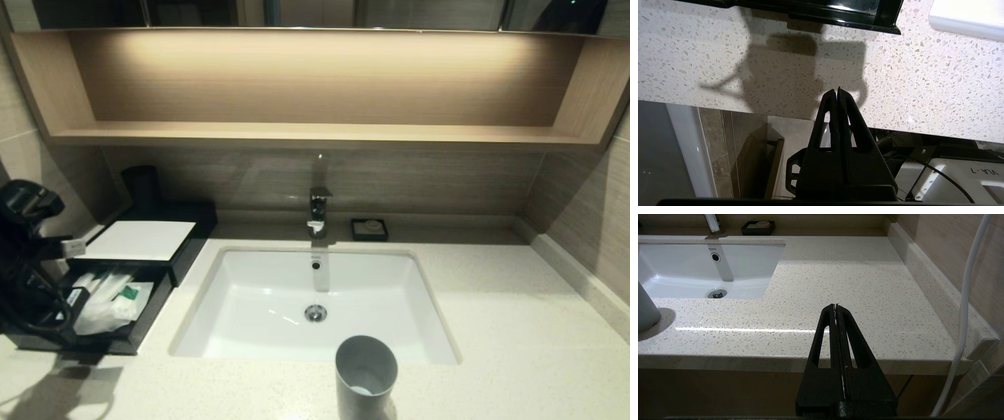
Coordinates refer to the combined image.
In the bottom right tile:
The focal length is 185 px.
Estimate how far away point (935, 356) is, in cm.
22.8
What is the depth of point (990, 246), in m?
0.213
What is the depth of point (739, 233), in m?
0.547
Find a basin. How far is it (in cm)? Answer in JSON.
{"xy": [695, 262], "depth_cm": 53.8}
